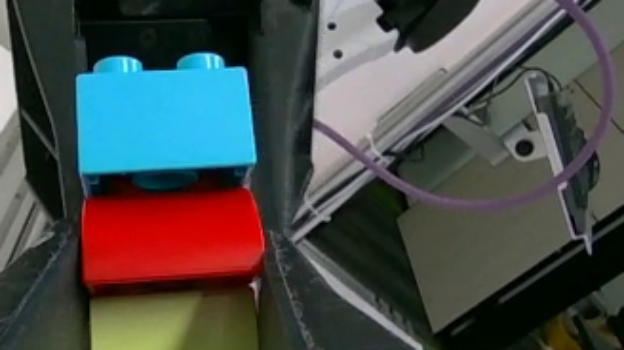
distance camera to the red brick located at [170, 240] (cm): 13.5
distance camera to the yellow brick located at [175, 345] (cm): 14.0
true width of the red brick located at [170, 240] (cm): 1.8
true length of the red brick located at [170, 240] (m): 0.033
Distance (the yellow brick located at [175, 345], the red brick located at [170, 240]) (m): 0.021
